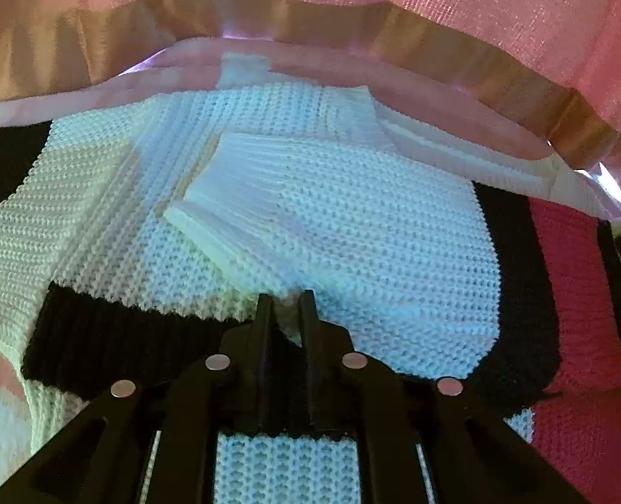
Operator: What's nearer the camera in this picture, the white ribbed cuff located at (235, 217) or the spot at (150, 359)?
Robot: The spot at (150, 359)
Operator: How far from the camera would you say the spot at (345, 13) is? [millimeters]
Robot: Roughly 192 mm
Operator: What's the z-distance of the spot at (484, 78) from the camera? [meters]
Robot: Roughly 0.225 m
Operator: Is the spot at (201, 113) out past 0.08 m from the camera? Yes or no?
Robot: Yes
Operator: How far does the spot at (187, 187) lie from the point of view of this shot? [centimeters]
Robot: Roughly 14.8 cm
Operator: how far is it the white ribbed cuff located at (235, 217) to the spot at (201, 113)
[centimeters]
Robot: Roughly 8.7 cm
